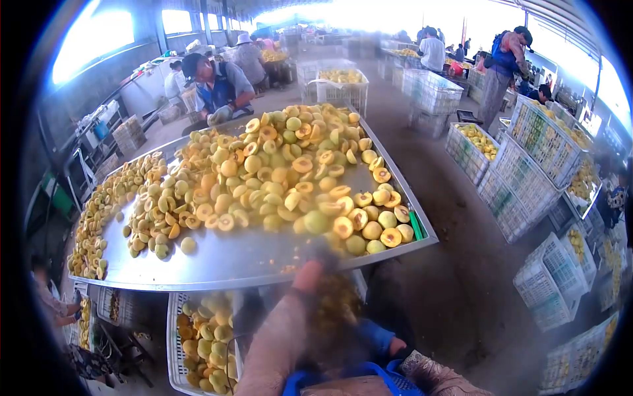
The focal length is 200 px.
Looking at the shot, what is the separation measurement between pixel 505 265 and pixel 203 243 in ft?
4.804

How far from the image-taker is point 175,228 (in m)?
0.617

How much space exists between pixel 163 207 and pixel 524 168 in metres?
1.751

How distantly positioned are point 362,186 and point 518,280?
3.456 feet

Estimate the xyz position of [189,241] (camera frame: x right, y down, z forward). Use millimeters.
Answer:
(-533, 143, 599)

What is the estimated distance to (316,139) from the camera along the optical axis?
81.3 centimetres

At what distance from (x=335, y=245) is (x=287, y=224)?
0.634ft

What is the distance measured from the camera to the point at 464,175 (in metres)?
1.306

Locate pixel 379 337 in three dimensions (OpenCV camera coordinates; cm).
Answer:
(10.6, 31.5, 38.8)

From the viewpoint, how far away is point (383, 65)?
3365 millimetres

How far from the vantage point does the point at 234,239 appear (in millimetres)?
630

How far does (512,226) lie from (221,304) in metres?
1.572

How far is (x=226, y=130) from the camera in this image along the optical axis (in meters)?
1.118

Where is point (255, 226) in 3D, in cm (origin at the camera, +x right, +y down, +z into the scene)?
(-27.1, 8.4, 65.5)

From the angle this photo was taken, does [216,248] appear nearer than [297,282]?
No

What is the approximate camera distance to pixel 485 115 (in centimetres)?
130.5

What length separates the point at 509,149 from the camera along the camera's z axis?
0.807m

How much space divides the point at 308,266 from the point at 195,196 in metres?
0.555

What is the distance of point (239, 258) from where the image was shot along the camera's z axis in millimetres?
592
